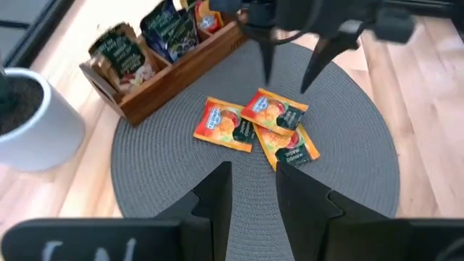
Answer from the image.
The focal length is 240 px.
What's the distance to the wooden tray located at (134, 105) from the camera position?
28.3 centimeters
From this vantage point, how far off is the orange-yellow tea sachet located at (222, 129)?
30.9 centimeters
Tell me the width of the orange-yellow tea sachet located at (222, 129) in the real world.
7.2 centimeters
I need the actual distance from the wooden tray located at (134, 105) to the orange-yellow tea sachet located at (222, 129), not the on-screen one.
11.3 centimeters
